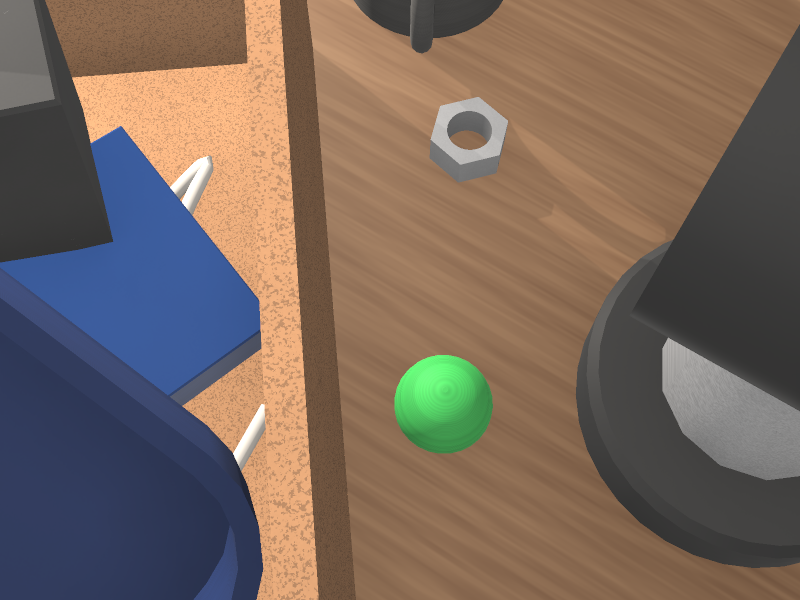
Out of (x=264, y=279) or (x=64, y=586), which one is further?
(x=64, y=586)

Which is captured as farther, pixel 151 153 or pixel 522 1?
pixel 522 1

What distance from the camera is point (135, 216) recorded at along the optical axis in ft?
1.30

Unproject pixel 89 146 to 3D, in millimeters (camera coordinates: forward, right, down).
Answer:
(392, -120, -59)

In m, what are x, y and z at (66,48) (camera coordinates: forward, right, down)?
(0.470, -0.154, -0.116)

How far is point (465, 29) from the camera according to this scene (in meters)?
0.50

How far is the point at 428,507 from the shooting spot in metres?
0.42

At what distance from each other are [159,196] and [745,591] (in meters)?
0.28

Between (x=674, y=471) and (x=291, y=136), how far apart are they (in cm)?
22.2

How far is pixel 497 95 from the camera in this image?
1.610 ft

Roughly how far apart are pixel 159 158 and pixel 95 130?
0.04m

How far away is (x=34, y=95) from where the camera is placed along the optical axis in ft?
1.00

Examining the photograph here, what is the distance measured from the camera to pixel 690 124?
0.48 m

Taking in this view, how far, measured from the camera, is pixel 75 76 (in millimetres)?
491

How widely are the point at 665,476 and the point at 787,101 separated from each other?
17.7cm

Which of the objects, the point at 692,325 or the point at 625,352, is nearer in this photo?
the point at 692,325

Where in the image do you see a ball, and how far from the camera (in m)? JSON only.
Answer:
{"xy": [443, 404], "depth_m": 0.392}

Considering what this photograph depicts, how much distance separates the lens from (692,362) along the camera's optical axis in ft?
1.18
